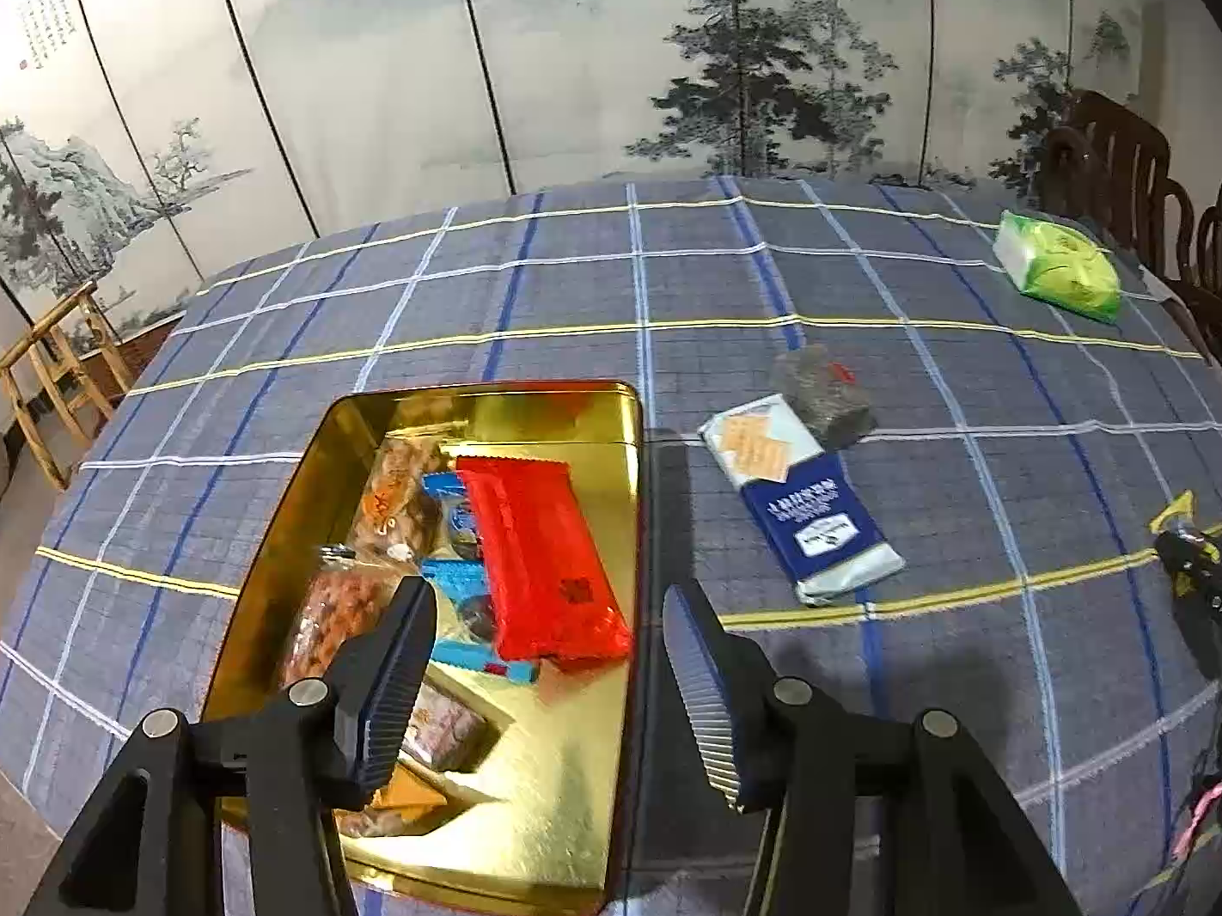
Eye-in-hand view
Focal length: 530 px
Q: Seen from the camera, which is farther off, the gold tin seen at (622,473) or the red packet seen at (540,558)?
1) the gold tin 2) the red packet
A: 1
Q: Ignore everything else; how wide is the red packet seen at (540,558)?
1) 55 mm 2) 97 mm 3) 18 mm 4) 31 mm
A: 1
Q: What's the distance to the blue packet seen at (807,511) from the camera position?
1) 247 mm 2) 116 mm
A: 1
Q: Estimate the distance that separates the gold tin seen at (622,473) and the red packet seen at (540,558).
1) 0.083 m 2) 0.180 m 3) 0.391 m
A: 1
